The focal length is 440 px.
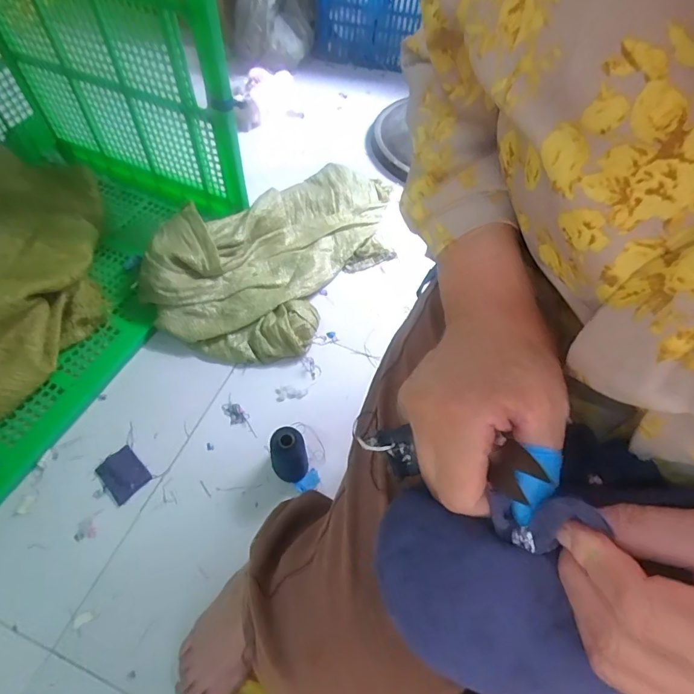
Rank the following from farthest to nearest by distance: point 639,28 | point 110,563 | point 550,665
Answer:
point 110,563 → point 550,665 → point 639,28

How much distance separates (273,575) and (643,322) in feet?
0.850

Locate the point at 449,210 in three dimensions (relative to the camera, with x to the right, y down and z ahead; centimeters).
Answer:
(6.5, -8.6, 27.6)

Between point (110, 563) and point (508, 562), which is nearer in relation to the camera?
point (508, 562)

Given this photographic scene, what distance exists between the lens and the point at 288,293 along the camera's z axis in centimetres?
87.8

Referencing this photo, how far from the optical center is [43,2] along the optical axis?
80.4 cm

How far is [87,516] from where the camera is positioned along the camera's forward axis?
681mm

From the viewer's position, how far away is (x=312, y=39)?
1385mm

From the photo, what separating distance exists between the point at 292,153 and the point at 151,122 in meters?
0.427

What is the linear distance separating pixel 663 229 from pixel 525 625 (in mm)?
175

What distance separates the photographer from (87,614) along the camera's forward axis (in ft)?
1.999

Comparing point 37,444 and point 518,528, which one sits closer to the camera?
point 518,528

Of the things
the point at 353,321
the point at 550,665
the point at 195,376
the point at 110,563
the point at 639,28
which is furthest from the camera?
the point at 353,321

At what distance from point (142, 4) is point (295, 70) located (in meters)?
0.808

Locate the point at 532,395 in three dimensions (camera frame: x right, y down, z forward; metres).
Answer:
(0.088, 0.023, 0.208)

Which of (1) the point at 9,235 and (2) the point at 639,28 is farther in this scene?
(1) the point at 9,235

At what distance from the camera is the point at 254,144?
4.076ft

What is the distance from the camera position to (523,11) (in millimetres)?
175

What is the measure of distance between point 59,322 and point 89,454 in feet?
0.841

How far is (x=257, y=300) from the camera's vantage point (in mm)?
866

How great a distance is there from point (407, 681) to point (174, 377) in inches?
28.19

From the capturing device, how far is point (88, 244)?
0.881 metres

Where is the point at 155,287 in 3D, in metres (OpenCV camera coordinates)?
(-0.357, -0.111, 0.815)
